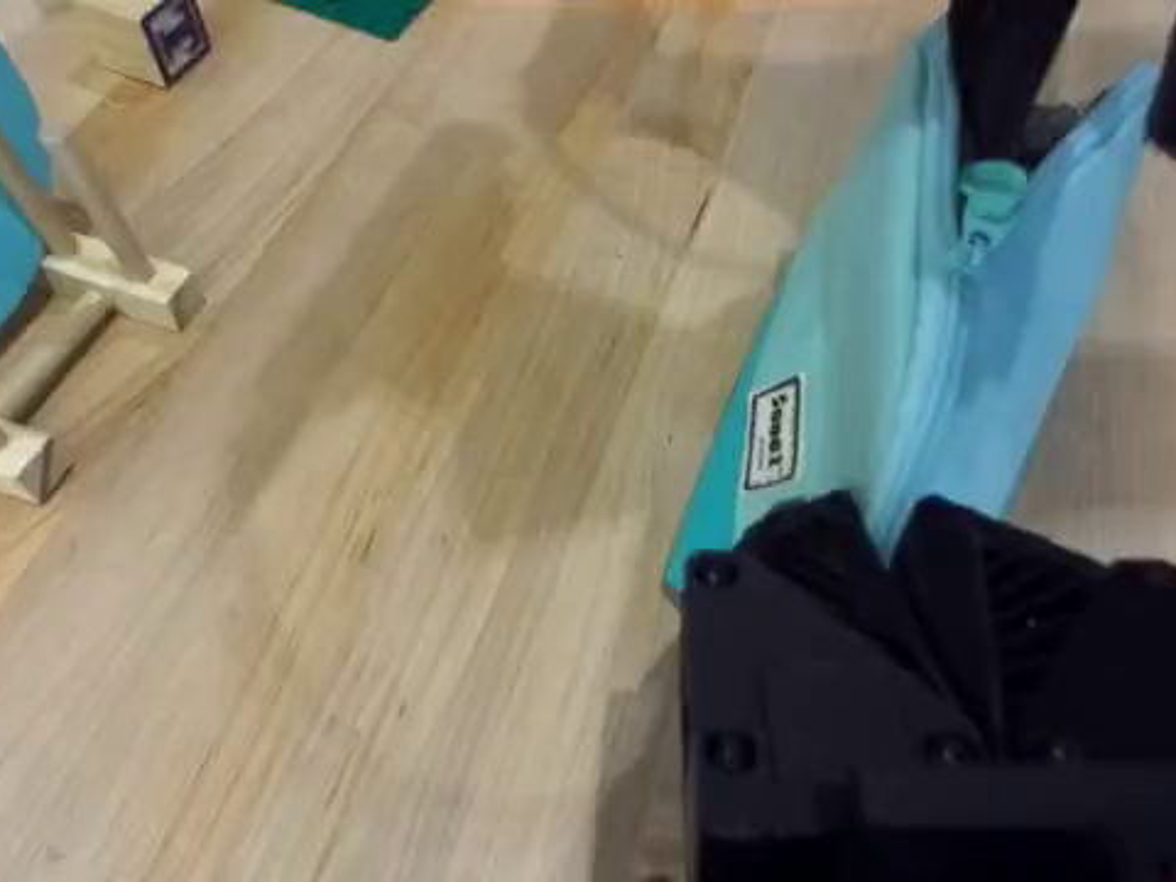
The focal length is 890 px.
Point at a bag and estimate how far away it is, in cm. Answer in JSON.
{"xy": [919, 368], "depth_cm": 21.0}
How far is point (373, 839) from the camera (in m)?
0.219
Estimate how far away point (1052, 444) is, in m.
0.307
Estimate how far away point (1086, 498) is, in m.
0.297
